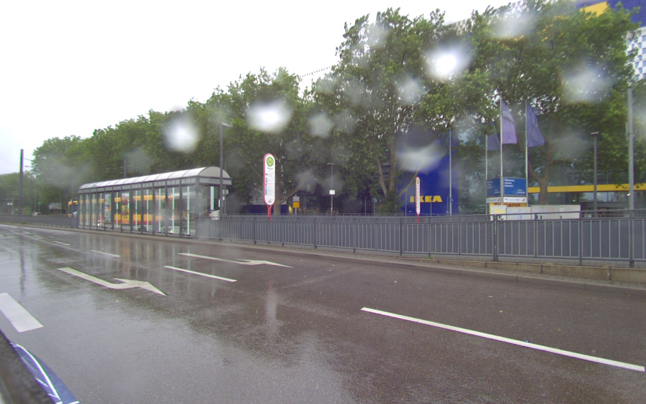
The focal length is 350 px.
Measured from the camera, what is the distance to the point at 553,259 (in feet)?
22.3

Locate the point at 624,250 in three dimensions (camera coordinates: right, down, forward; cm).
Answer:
(510, 80, 594)

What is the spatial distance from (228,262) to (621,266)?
37.3ft

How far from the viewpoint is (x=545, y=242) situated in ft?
21.8

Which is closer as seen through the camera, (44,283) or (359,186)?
(44,283)

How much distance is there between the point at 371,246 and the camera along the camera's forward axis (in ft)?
29.9

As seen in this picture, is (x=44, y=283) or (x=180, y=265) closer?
(x=44, y=283)

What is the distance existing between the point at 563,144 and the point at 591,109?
4.10 metres

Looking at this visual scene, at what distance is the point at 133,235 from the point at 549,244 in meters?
19.1

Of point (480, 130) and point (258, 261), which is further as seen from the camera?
point (480, 130)

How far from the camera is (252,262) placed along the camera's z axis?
40.4ft

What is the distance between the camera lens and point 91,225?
77.9 ft

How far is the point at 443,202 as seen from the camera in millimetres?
57802

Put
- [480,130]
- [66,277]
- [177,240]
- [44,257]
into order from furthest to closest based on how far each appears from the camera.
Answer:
[480,130] > [177,240] > [44,257] > [66,277]

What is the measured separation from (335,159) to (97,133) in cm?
5038

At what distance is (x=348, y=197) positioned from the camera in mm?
49547

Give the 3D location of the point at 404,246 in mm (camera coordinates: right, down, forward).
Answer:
(2011, 1052, 8560)

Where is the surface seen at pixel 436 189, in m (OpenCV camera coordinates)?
(19.12, -2.08, 58.64)

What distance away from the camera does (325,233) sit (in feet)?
33.2

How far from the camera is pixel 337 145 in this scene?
3203 cm

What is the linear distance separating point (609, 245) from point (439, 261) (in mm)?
2966

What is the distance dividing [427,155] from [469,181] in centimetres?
4717

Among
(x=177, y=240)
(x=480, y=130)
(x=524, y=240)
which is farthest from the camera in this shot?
(x=480, y=130)
